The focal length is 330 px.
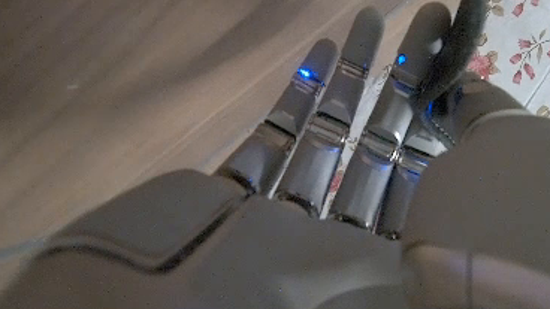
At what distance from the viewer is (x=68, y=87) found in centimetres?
13.8

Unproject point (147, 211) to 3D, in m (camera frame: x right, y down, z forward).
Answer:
(-0.023, 0.010, 0.073)

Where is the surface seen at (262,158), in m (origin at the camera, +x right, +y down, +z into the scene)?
(-0.003, 0.001, 0.108)

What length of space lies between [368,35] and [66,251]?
0.365ft

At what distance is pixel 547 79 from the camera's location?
1.488ft

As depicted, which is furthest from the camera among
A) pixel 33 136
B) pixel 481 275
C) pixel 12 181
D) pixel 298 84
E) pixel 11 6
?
pixel 12 181

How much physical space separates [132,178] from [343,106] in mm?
195

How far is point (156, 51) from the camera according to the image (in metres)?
0.15

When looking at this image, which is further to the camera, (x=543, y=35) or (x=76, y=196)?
(x=543, y=35)

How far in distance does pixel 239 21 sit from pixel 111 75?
55 mm

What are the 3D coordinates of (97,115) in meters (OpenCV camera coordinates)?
(-0.072, -0.016, 0.167)

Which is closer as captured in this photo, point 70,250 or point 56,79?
point 70,250

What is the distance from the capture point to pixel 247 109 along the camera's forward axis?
288mm

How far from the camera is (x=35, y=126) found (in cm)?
14.8

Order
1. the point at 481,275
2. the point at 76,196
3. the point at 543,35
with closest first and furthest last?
1. the point at 481,275
2. the point at 76,196
3. the point at 543,35

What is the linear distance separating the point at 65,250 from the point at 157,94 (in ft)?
0.40

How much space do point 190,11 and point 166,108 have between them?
0.239 ft

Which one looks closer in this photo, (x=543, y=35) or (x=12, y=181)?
(x=12, y=181)

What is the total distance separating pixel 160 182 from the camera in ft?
0.27

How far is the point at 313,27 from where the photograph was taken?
21.4 centimetres

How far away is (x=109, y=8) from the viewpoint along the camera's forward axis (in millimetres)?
114

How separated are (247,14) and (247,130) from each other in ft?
0.63

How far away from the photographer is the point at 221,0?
0.14 meters
